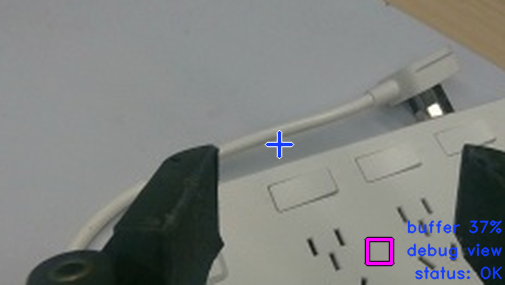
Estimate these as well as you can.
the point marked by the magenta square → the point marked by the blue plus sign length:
8.4 cm
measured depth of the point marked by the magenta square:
19.6 cm
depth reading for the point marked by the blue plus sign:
25.5 cm
